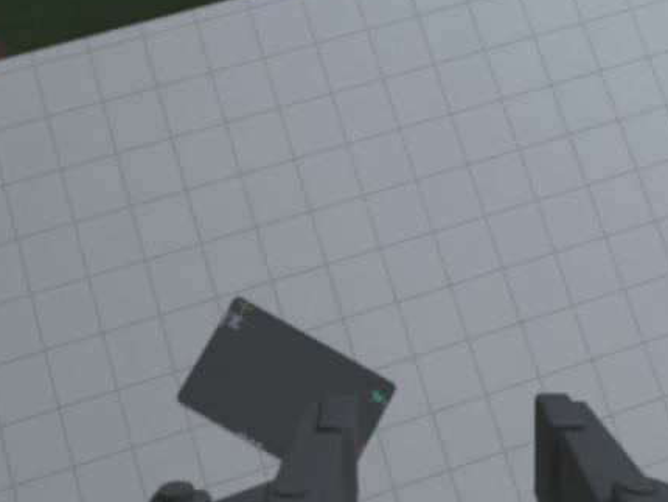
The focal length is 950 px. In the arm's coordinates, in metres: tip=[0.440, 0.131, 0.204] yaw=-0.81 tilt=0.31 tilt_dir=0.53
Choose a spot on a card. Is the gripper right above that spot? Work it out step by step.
Card: at (275, 379)
Where the gripper would land: (367, 401)
Offset right in the picture ≈ -0.042 m
Offset up in the picture ≈ 0.010 m
Picture right, in the arm's axes = (cos(yaw), sin(yaw)) = (cos(-0.81), sin(-0.81)) = (0.689, -0.724)
Picture up, in the arm's axes = (-sin(yaw), cos(yaw)) = (0.724, 0.689)
Move = offset right × picture right + offset up × picture up = -0.042 × (0.689, -0.724) + 0.010 × (0.724, 0.689) = (-0.022, 0.037) m
Target = tip + move = (0.440, 0.131) + (-0.022, 0.037) = (0.418, 0.168) m
Length of the move = √((-0.022)² + 0.037²) = 0.043 m
Lined up (within 0.02 m)? 0.043 ≥ 0.02, so no
